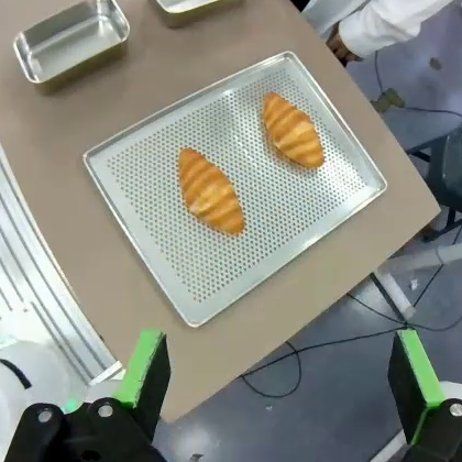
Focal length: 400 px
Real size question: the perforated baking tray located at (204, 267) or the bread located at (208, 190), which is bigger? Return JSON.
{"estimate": "perforated baking tray"}
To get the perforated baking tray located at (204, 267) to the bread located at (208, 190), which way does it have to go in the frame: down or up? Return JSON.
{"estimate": "up"}
